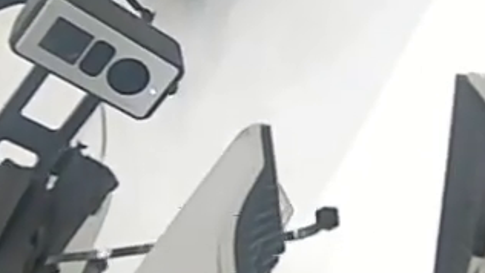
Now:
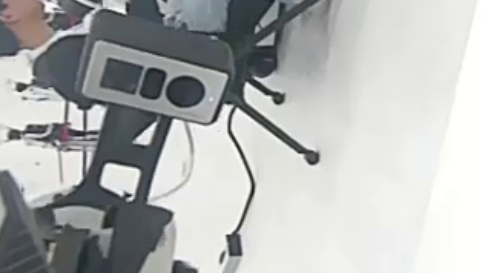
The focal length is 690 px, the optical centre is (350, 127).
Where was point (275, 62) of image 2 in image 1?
out of view
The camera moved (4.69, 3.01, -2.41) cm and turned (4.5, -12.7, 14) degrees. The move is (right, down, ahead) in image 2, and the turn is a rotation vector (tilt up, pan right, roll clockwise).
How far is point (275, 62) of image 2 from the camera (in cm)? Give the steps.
Match in image 1: out of view, so can't triangulate
Estimated depth ≈ 288.3 cm
